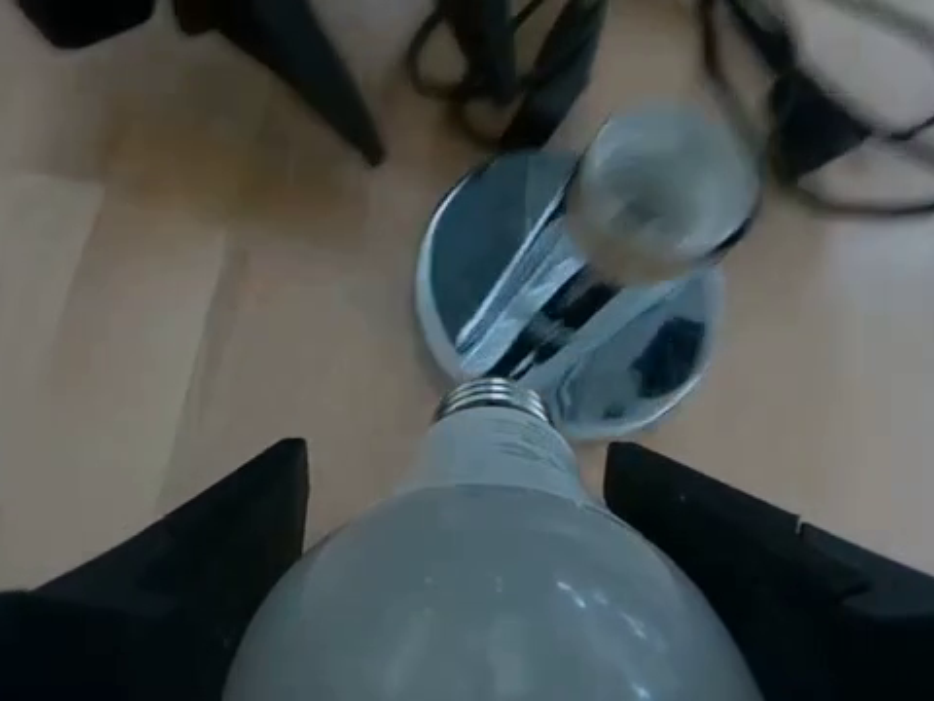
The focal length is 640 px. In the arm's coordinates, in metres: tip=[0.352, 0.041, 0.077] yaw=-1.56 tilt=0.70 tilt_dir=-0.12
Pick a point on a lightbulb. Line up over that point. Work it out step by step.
Lightbulb: pixel (493, 567)
Where the gripper would land: (402, 506)
Gap right in the image ≈ -0.006 m, ignoring height (the point only appears right of the landing spot because of the viewpoint)
Gap up in the image ≈ -0.017 m
Image right, in the arm's axes = (cos(yaw), sin(yaw)) = (cos(-1.56), sin(-1.56)) = (0.011, -1.000)
Image up, in the arm's axes = (-sin(yaw), cos(yaw)) = (1.000, 0.011)
Move = gap right × image right + gap up × image up = -0.006 × (0.011, -1.000) + (-0.017) × (1.000, 0.011) = (-0.017, 0.006) m
Target = tip + move = (0.352, 0.041) + (-0.017, 0.006) = (0.335, 0.047) m
Distance to move = √((-0.017)² + 0.006²) = 0.018 m
Lined up before moving (within 0.02 m)? 0.018 < 0.02, so yes
